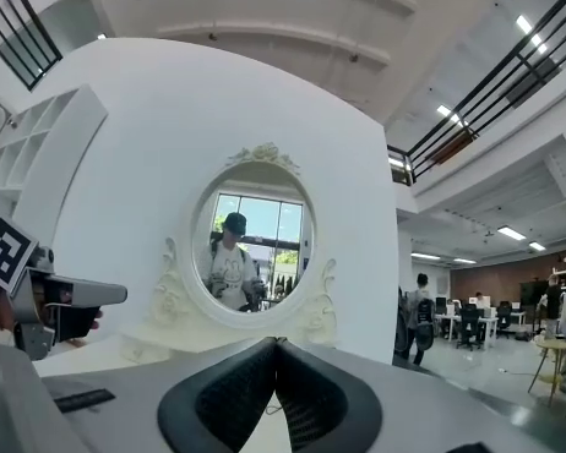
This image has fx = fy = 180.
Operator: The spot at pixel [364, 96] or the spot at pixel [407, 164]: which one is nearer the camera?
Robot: the spot at pixel [407, 164]
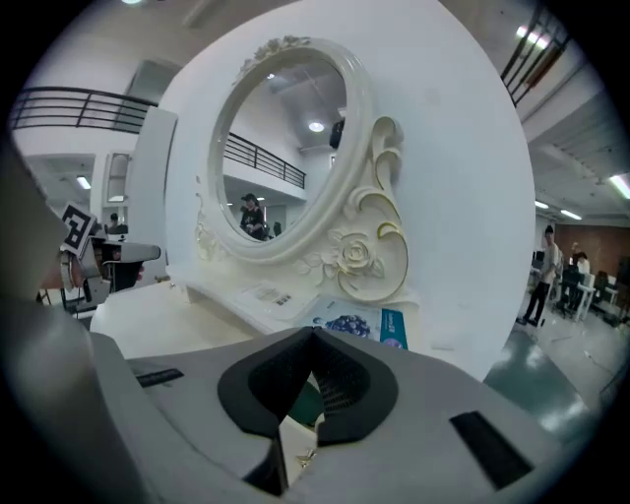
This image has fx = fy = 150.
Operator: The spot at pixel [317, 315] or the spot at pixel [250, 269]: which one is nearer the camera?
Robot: the spot at pixel [317, 315]
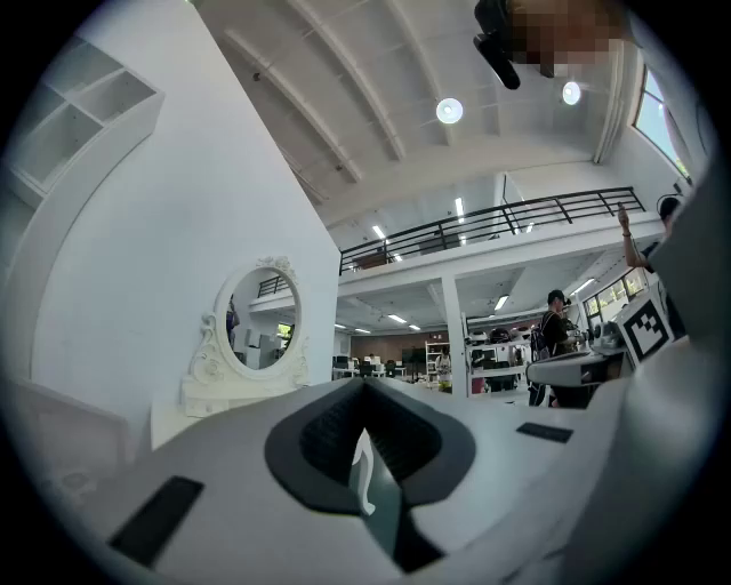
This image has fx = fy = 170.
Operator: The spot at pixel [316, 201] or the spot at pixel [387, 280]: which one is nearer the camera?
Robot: the spot at pixel [387, 280]
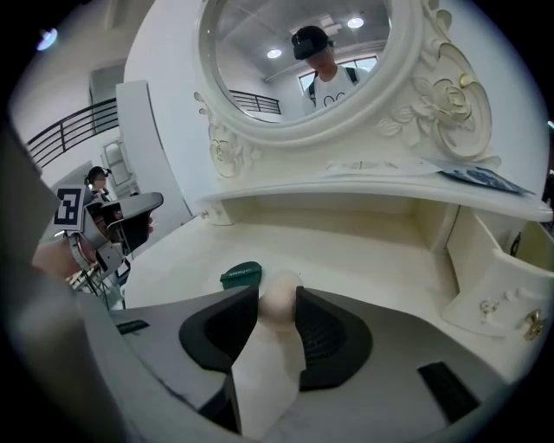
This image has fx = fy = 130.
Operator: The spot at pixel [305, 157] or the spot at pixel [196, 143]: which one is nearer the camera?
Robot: the spot at pixel [305, 157]
